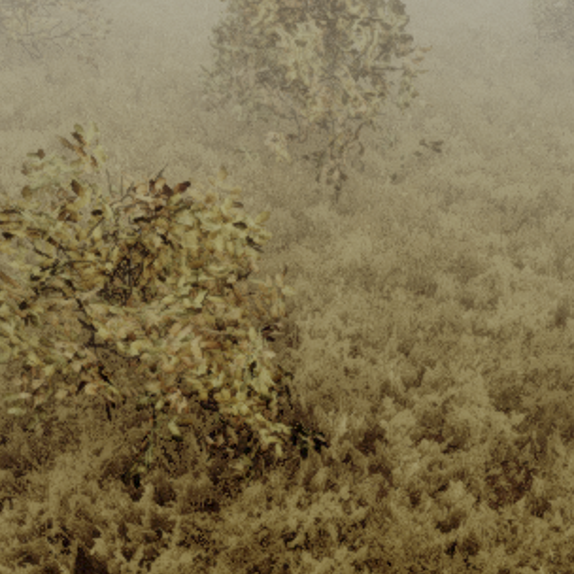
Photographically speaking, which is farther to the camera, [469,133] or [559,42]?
[559,42]

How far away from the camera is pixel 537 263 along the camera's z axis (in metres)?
6.78

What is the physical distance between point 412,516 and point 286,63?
5277 mm

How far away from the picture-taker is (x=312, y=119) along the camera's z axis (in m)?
7.58

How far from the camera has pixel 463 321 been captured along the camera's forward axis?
5700 mm

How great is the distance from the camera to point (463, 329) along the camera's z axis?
5731 mm

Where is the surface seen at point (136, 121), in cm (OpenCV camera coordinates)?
(-197, -222, 940)

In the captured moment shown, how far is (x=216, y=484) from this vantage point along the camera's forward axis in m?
4.59

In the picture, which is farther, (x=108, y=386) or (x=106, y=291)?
(x=106, y=291)

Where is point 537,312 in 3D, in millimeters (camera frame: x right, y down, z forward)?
(2505, 252, 5703)

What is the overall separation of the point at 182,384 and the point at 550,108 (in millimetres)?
9786

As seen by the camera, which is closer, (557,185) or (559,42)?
(557,185)

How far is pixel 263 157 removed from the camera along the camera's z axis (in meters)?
8.37

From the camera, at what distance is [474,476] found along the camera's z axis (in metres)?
4.37

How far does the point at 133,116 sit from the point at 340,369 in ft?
18.8

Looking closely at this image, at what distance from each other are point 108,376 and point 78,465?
71 cm

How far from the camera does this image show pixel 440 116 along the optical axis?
10078 millimetres

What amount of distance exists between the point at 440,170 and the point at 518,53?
8011 mm

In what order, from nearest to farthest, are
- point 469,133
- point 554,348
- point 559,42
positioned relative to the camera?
point 554,348
point 469,133
point 559,42

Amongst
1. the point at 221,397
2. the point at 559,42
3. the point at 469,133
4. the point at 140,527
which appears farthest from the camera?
the point at 559,42

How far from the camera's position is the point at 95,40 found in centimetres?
1155

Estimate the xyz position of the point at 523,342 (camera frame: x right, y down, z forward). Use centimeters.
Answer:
(226, 53, 541)

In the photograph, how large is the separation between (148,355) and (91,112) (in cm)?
651
